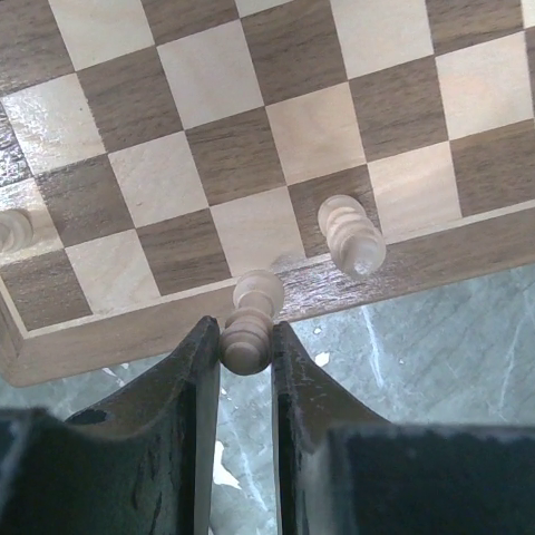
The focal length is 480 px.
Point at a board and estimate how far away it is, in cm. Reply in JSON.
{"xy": [163, 122], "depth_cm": 17.5}
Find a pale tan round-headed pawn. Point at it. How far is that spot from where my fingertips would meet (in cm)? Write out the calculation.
Where the fingertips would meet: pixel (248, 327), depth ≈ 14.9 cm
Pale tan round-headed pawn: pixel (350, 231), depth ≈ 14.1 cm
Forward = object depth - fingertip depth = 14.1 - 14.9 = -0.8 cm
Right of the fingertips ≈ 3.0 cm
Down from the fingertips ≈ -2.9 cm
Distance = sqrt(forward^2 + right^2 + down^2) = sqrt((-0.8)^2 + 3.0^2 + (-2.9)^2) = 4.2 cm
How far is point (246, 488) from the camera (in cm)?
25.9
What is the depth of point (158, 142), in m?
0.177
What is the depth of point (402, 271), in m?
0.192
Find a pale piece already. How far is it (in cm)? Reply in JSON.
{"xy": [5, 234], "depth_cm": 17.6}
